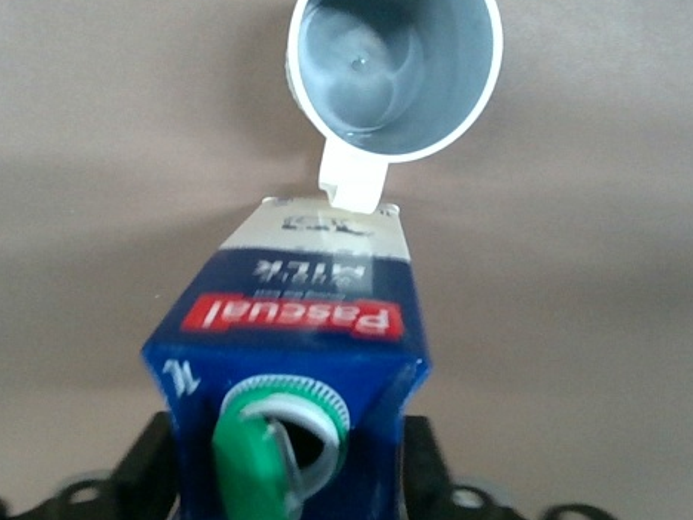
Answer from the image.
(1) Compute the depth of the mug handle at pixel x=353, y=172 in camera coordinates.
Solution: 0.232 m
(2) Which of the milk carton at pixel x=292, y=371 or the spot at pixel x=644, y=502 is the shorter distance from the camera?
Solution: The milk carton at pixel x=292, y=371
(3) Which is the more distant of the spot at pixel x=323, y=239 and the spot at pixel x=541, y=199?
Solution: The spot at pixel x=541, y=199
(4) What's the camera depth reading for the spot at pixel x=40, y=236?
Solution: 0.304 m
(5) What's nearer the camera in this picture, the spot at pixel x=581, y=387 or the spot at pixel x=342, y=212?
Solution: The spot at pixel x=342, y=212
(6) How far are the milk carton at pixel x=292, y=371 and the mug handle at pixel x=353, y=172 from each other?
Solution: 0.124 m
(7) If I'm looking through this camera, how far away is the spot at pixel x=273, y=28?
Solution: 0.292 m
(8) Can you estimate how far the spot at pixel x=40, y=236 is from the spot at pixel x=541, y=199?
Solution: 0.282 m
